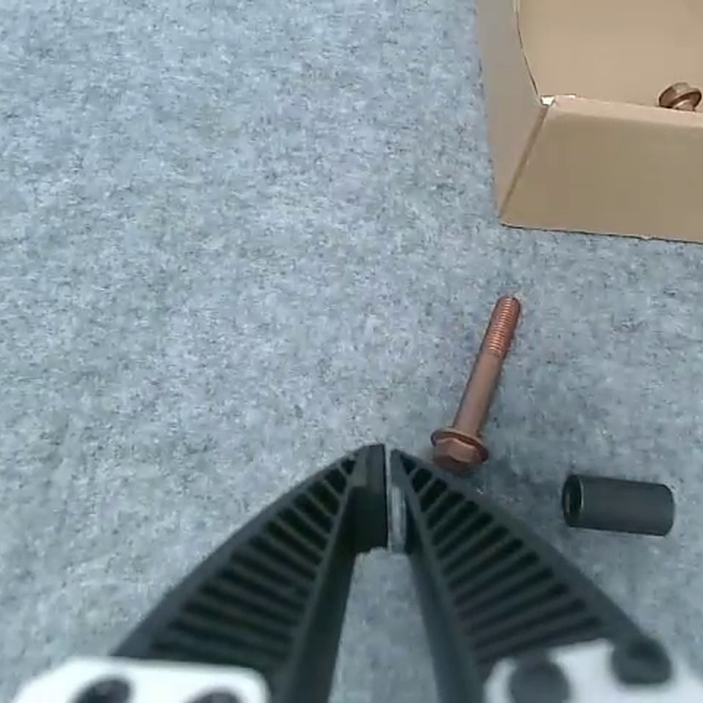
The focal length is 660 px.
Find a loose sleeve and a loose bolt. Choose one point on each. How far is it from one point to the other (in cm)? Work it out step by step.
Loose sleeve: at (618, 506), depth ≈ 22.2 cm
Loose bolt: at (484, 384), depth ≈ 23.9 cm
Offset across the image ≈ 5.9 cm
Depth offset = 23.9 − 22.2 = 1.7 cm
Total distance = √(offset across the image² + depth offset²) = √(5.9² + 1.7²) = 6.1 cm
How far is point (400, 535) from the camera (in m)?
0.120
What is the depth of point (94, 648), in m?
0.192
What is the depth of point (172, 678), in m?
0.072
